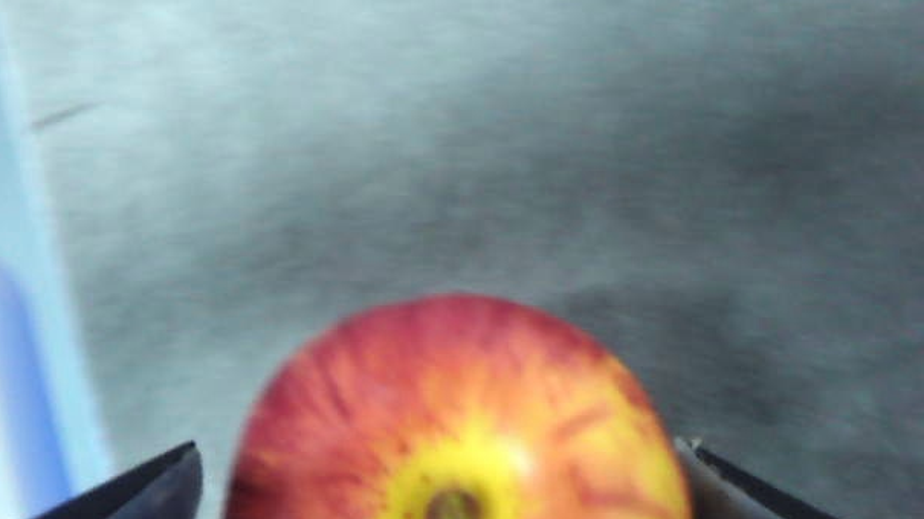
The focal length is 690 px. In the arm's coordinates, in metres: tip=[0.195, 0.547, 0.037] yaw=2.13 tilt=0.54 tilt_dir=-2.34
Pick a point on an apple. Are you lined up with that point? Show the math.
Apple: pixel (457, 470)
Going straight down, the gripper lands at: (446, 460)
Error right in the picture ≈ 0.007 m
Error up in the picture ≈ 0.000 m
Picture right, in the arm's axes = (cos(yaw), sin(yaw)) = (cos(2.13), sin(2.13)) = (-0.531, 0.848)
Picture up, in the arm's axes = (-sin(yaw), cos(yaw)) = (-0.848, -0.531)
Move = error right × picture right + error up × picture up = 0.007 × (-0.531, 0.848) + 0.000 × (-0.848, -0.531) = (-0.004, 0.006) m
New position = tip + move = (0.195, 0.547) + (-0.004, 0.006) = (0.191, 0.553) m
Distance to move = √((-0.004)² + 0.006²) = 0.007 m
Lined up (within 0.02 m)? 0.007 < 0.02, so yes
